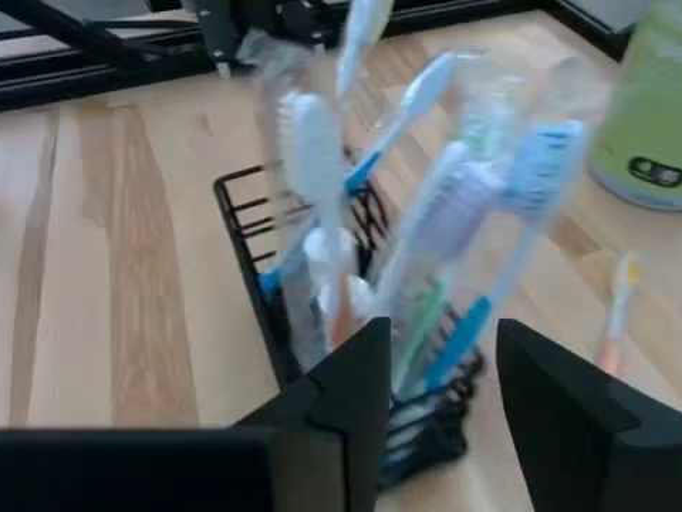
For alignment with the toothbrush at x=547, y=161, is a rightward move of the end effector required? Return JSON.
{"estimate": true}
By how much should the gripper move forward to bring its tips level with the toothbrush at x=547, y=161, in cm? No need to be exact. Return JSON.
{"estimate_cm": 3}
